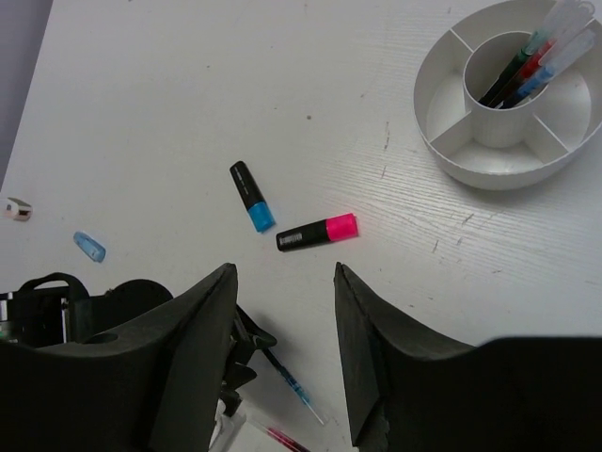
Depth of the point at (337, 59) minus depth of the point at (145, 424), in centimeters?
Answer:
40.7
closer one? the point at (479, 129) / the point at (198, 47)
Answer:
point at (479, 129)
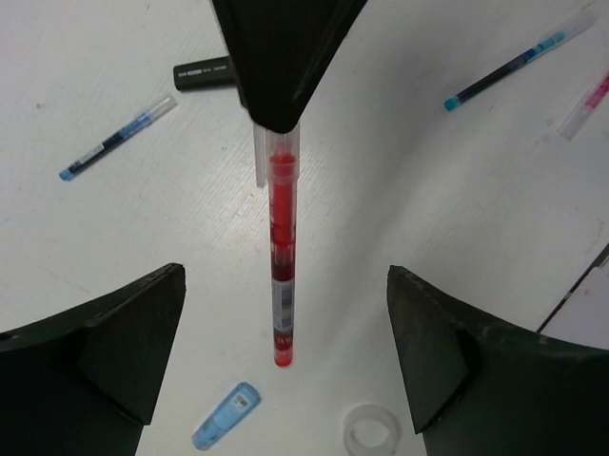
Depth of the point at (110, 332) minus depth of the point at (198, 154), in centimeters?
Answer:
-27.6
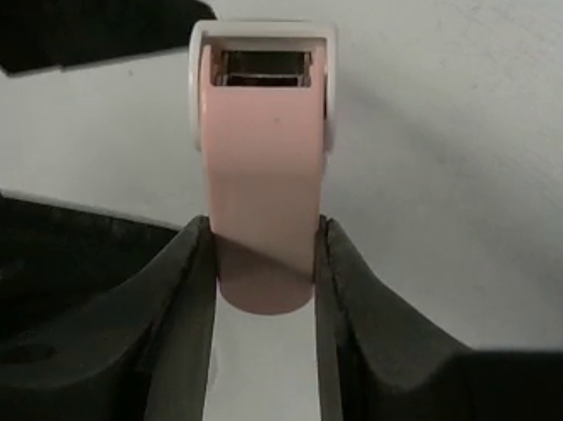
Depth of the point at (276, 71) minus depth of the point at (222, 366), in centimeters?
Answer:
-36.5
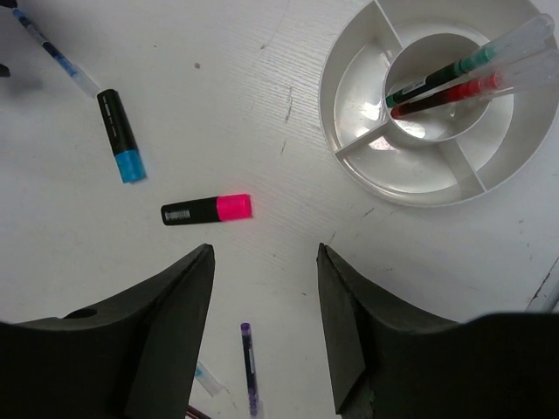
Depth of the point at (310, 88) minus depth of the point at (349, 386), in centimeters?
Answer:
24.9
